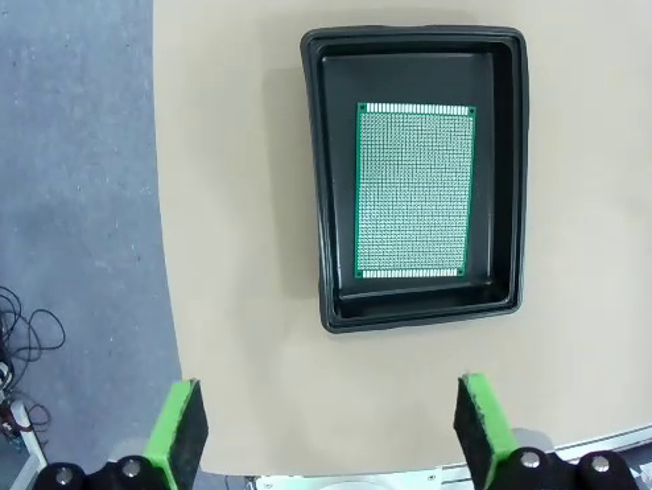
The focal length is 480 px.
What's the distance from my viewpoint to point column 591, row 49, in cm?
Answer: 28.9 cm
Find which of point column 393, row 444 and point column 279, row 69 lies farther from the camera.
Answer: Point column 393, row 444
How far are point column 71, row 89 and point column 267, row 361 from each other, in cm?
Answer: 106.9 cm
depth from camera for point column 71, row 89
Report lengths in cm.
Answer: 107.2 cm
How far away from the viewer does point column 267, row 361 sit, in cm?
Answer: 34.9 cm
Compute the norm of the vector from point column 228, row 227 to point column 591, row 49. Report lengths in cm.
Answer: 29.1 cm
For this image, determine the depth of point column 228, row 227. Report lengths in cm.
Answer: 31.7 cm
